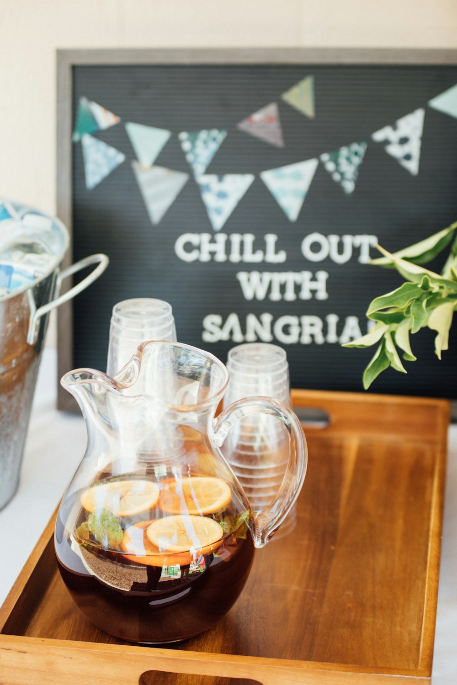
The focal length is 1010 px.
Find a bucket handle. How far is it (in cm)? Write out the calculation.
Position in the image: (70, 292)
Edge pixels: (27, 341), (102, 254)
Size in the image = sqrt((102 - 27)^2 + (341 - 254)^2) = 115 px
Actual size: about 11.4 cm
Depth = focal length * actual size / size in the image = 1010 * 11.4 / 115 = 100.1 cm
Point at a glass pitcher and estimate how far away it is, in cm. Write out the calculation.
Position in the image: (164, 497)
Edge pixels: (147, 641), (178, 343)
Size in the image = sqrt((178 - 147)^2 + (641 - 343)^2) = 300 px
Actual size: about 23.4 cm
Depth = focal length * actual size / size in the image = 1010 * 23.4 / 300 = 78.8 cm
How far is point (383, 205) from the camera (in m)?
1.192
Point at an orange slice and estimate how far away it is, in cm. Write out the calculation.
Position in the image: (153, 553)
Edge pixels: (122, 542), (209, 553)
Size in the image = sqrt((209 - 122)^2 + (553 - 542)^2) = 88 px
Actual size: about 6.6 cm
Depth = focal length * actual size / size in the image = 1010 * 6.6 / 88 = 75.8 cm
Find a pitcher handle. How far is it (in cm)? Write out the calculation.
Position in the image: (294, 463)
Edge pixels: (258, 397), (281, 522)
Size in the image = sqrt((281 - 258)^2 + (522 - 397)^2) = 127 px
Actual size: about 10.3 cm
Depth = focal length * actual size / size in the image = 1010 * 10.3 / 127 = 81.9 cm
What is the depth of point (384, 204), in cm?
119.2
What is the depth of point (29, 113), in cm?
130.9
